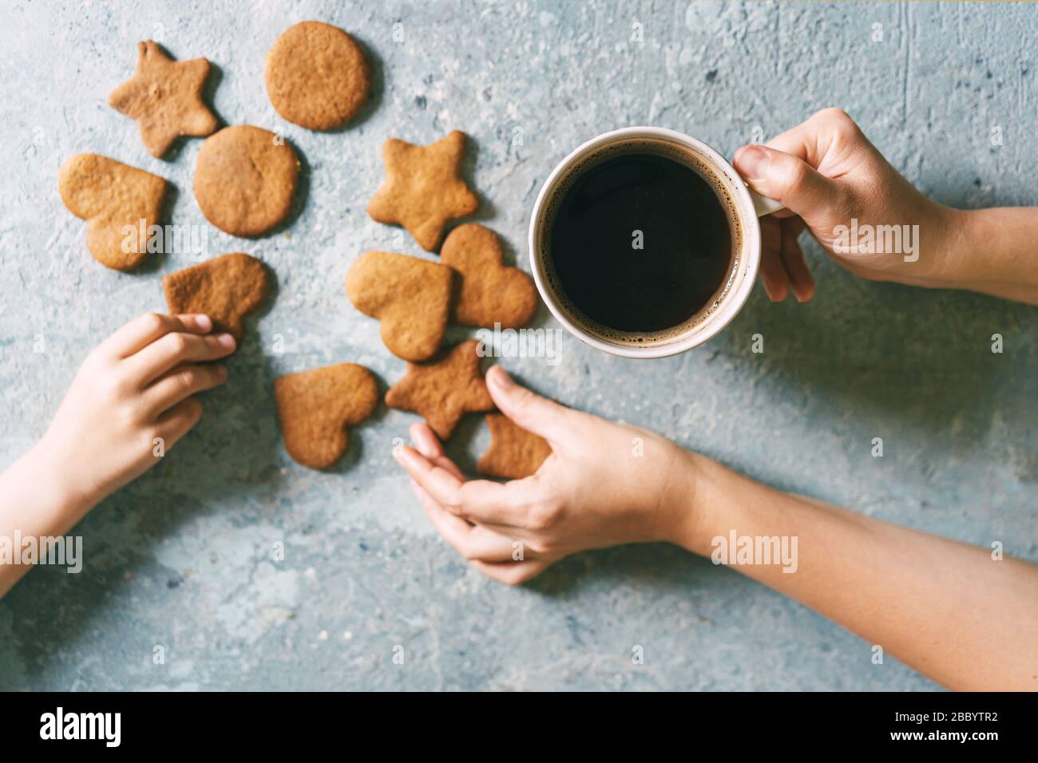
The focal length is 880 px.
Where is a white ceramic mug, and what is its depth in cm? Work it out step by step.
Location: (743, 239)
Edges: (529, 245), (760, 235)
Apparent size = √((760 - 529)² + (245 - 235)²) = 231 px
Real size ≈ 8.3 cm
Distance from the camera = focal length · real size / apparent size = 880 · 8.3 / 231 = 31.6 cm
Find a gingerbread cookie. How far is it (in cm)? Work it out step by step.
Location: (424, 188)
Edges: (411, 235), (455, 130)
Apparent size = √((455 - 411)² + (235 - 130)²) = 114 px
Real size ≈ 5.0 cm
Distance from the camera = focal length · real size / apparent size = 880 · 5.0 / 114 = 38.6 cm
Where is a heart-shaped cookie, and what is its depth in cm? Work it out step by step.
Location: (112, 207)
Edges: (81, 154), (144, 258)
Apparent size = √((144 - 81)² + (258 - 154)²) = 122 px
Real size ≈ 5.4 cm
Distance from the camera = focal length · real size / apparent size = 880 · 5.4 / 122 = 39.0 cm
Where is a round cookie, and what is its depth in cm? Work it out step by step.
Location: (246, 179)
Edges: (243, 235), (249, 124)
Apparent size = √((249 - 243)² + (235 - 124)²) = 111 px
Real size ≈ 4.9 cm
Distance from the camera = focal length · real size / apparent size = 880 · 4.9 / 111 = 38.8 cm
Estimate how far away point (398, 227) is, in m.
0.393
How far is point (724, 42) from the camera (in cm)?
39.2
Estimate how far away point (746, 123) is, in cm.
39.3
